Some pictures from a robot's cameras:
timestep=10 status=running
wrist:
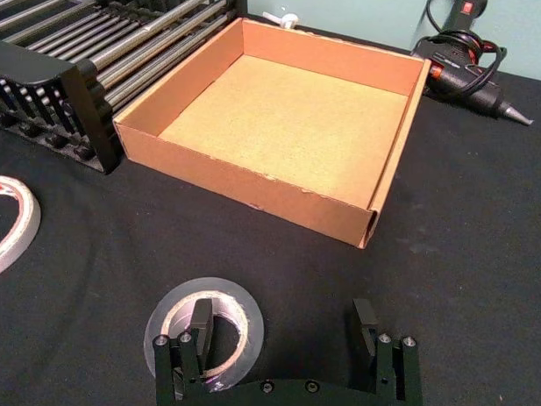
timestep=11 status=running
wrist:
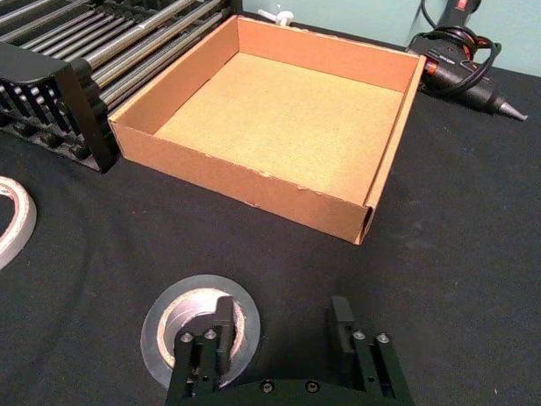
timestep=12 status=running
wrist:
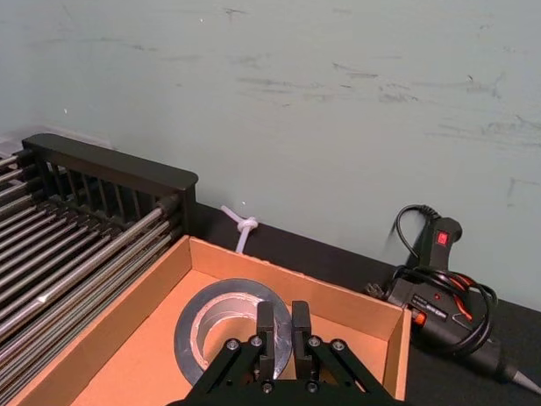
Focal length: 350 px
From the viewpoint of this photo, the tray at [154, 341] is 264mm away.
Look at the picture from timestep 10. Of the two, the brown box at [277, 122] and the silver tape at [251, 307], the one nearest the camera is the silver tape.
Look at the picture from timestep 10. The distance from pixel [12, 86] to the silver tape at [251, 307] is 247mm.
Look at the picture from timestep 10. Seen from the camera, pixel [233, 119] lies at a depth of 315mm.
